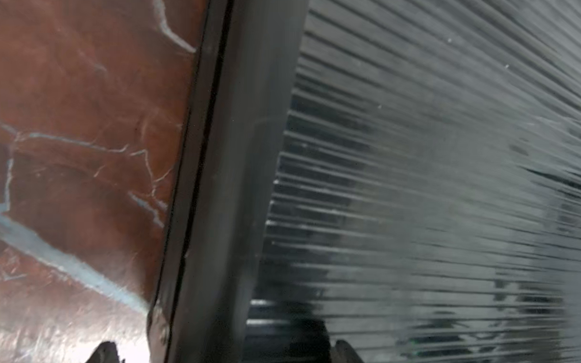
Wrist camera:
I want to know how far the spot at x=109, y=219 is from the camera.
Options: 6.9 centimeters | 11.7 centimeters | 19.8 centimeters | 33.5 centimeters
11.7 centimeters
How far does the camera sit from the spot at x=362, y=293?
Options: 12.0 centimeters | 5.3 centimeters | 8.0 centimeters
12.0 centimeters
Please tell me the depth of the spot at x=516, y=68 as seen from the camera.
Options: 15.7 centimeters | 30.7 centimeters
15.7 centimeters
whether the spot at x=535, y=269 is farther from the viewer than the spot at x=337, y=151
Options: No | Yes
Yes
